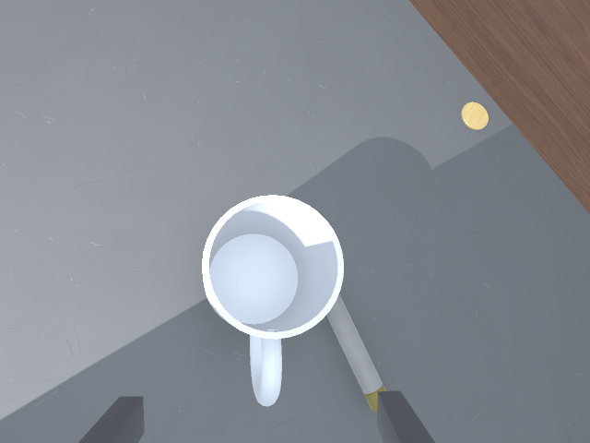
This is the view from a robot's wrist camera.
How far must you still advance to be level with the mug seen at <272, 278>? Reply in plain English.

Counting only the direction the gripper points, the mug seen at <272, 278> is ahead of the jaw tips by 12.3cm.

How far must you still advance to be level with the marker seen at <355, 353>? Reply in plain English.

Counting only the direction the gripper points, the marker seen at <355, 353> is ahead of the jaw tips by 10.9cm.

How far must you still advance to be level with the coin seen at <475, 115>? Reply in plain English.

Counting only the direction the gripper points, the coin seen at <475, 115> is ahead of the jaw tips by 19.6cm.

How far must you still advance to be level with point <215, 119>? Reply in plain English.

Counting only the direction the gripper points, point <215, 119> is ahead of the jaw tips by 15.2cm.

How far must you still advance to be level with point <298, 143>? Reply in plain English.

Counting only the direction the gripper points, point <298, 143> is ahead of the jaw tips by 15.9cm.

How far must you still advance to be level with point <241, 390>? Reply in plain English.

Counting only the direction the gripper points, point <241, 390> is ahead of the jaw tips by 10.2cm.

